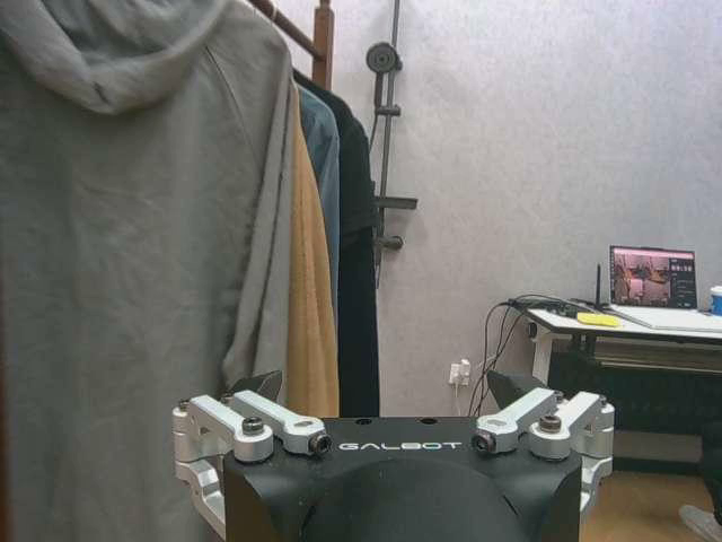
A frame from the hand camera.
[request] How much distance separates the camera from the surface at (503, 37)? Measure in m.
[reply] 1.814 m
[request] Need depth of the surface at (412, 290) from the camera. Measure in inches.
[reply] 76.4 in
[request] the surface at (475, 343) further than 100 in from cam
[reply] no
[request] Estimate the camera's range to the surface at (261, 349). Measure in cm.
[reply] 41.3 cm
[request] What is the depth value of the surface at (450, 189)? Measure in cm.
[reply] 188.9 cm
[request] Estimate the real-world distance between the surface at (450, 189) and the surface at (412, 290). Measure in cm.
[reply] 46.4 cm
